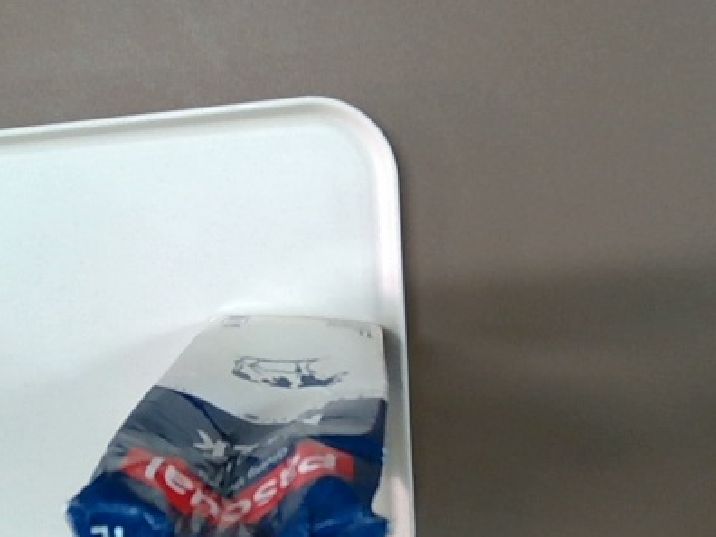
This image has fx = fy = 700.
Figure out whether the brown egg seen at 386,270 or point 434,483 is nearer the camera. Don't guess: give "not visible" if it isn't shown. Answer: not visible
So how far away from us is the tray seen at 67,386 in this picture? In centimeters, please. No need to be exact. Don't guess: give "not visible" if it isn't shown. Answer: The tray seen at 67,386 sits about 31 cm away.
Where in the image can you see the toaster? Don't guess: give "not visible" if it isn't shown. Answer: not visible
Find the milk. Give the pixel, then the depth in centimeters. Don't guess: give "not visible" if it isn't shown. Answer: 248,474, 14 cm
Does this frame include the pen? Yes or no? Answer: no
